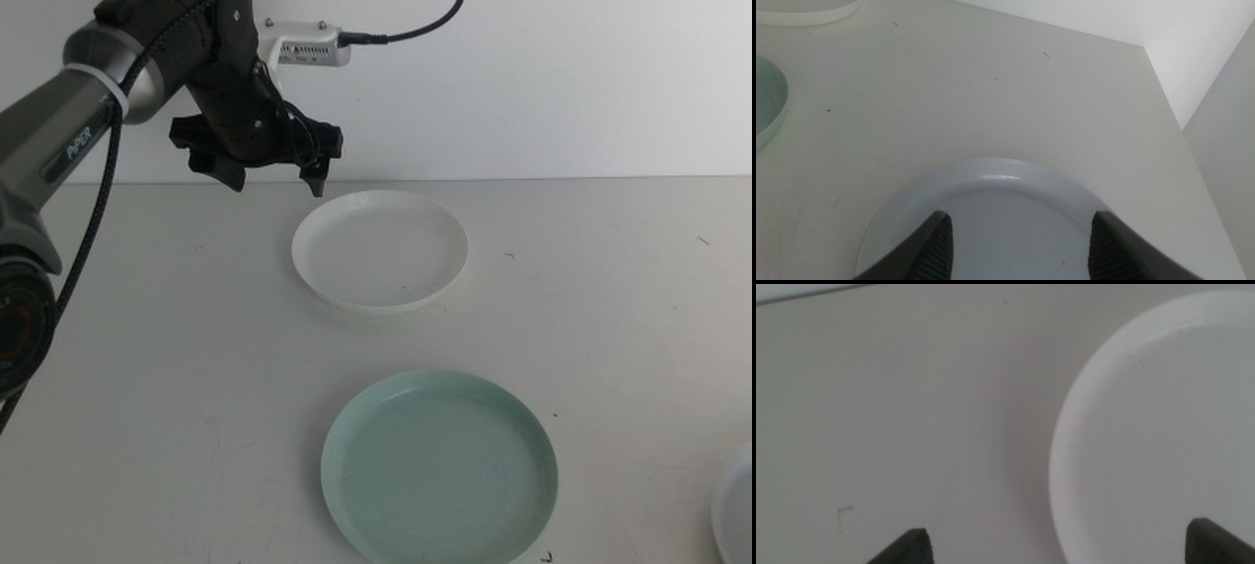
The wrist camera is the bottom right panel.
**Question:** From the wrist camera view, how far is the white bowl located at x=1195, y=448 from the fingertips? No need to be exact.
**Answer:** The fingertips are 5 inches from the white bowl located at x=1195, y=448.

